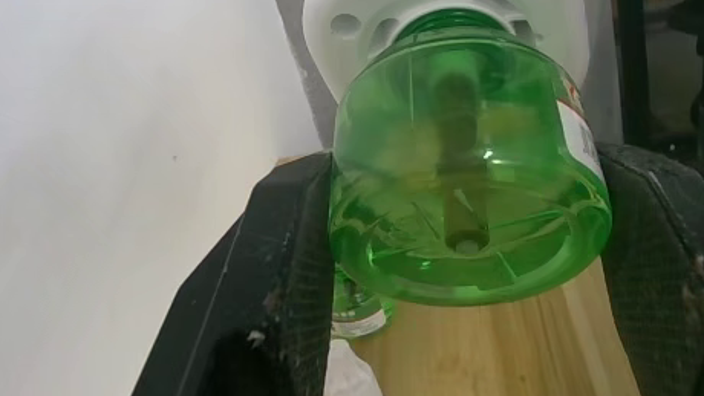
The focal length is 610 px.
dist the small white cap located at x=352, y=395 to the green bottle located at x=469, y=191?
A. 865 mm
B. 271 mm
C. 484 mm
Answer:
B
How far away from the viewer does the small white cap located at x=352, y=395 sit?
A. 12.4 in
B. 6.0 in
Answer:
A
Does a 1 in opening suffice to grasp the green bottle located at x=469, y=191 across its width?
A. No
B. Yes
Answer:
A
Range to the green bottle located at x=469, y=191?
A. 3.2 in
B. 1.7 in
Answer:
A
